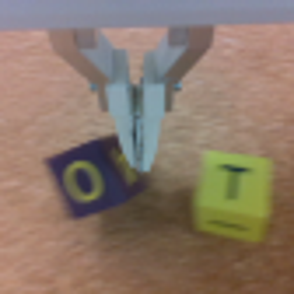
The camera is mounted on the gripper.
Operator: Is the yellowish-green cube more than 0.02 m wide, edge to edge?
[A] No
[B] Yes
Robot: B
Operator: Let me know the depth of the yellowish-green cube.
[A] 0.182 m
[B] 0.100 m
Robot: A
